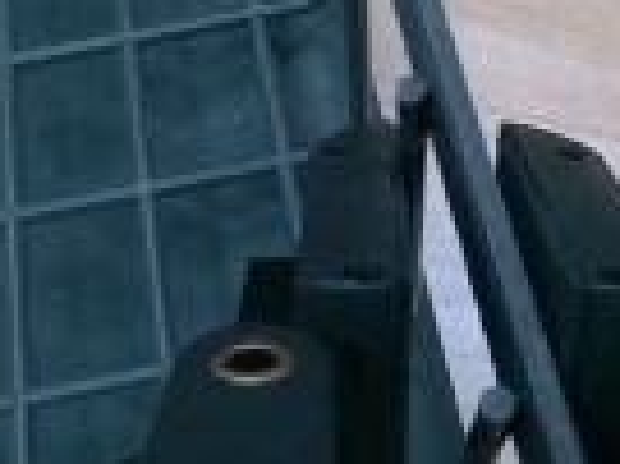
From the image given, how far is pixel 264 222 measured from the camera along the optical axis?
0.590ft

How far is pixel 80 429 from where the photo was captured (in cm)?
16.6

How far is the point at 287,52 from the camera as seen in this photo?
0.640ft

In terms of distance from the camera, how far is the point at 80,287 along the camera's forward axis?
0.179 m

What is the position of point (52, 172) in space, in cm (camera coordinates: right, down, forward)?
(-4.8, -1.2, 19.2)

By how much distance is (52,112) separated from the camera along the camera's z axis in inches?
7.76

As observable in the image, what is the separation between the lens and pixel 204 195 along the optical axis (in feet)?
0.602

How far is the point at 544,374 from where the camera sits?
0.076m

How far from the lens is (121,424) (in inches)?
6.51

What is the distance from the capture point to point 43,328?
6.94 inches
